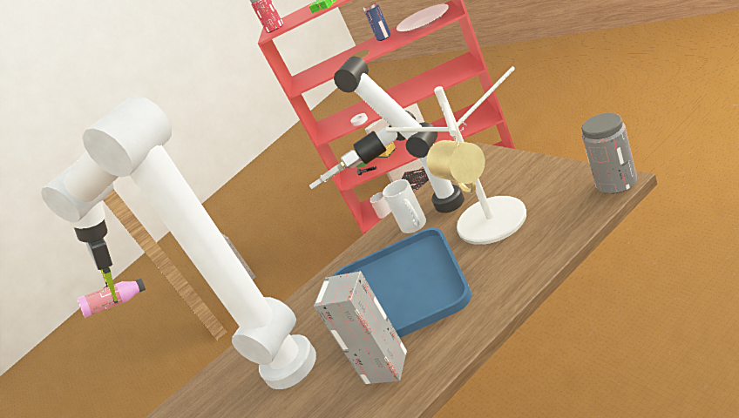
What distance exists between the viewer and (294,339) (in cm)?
120.2

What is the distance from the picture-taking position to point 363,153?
5.044ft

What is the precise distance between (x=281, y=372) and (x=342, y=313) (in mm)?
265

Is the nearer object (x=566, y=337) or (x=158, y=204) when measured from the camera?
(x=158, y=204)

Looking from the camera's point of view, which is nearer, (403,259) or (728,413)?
(403,259)

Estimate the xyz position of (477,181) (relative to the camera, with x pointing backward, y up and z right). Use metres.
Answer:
(-1.232, 0.058, 0.230)

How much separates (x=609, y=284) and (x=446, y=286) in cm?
122.3

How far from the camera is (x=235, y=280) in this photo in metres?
1.037

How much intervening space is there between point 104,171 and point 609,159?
93.2cm

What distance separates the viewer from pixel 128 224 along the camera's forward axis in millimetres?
2572

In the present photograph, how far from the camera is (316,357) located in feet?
3.875

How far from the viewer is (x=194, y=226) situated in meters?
0.967

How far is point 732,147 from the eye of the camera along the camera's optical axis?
2.460 meters

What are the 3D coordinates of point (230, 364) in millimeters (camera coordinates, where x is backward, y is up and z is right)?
(-1284, -344, -308)

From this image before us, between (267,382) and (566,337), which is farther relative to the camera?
(566,337)

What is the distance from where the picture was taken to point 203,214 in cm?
98.1

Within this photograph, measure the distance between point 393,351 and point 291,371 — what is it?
22.3 centimetres
